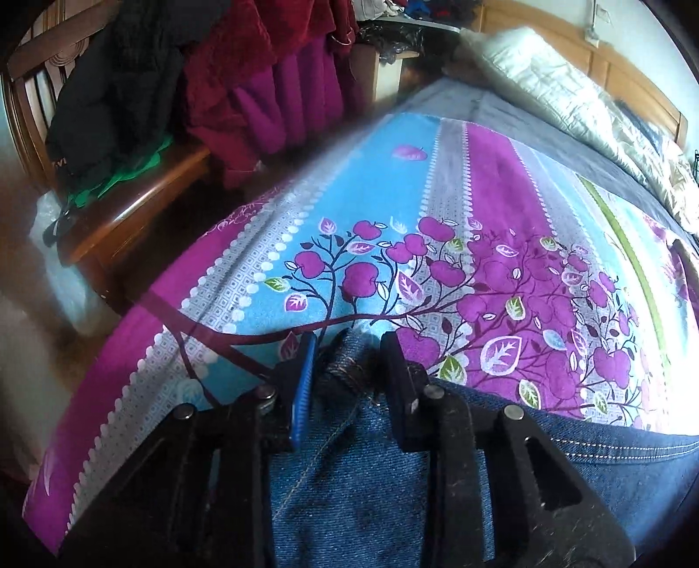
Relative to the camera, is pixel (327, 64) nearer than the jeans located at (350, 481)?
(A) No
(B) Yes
(A) No
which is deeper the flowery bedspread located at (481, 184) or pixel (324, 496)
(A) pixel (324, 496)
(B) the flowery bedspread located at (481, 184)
(B) the flowery bedspread located at (481, 184)
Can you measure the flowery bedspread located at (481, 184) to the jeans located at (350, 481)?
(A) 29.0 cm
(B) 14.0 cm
(A) 29.0 cm
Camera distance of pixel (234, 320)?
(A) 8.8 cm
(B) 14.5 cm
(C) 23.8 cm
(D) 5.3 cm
(B) 14.5 cm
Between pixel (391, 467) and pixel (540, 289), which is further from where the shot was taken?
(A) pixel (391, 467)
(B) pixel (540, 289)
(B) pixel (540, 289)
